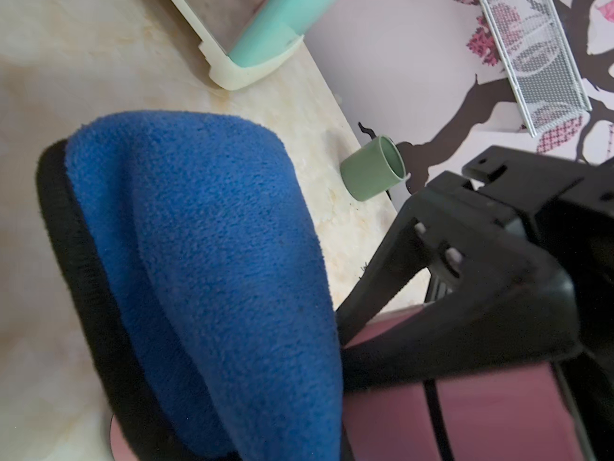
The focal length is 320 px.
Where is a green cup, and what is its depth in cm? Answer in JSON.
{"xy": [373, 169], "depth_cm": 49.2}
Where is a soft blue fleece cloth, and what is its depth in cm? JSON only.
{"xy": [186, 188], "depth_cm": 7.8}
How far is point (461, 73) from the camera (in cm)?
57.2
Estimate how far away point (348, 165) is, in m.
0.522
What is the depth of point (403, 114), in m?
0.642
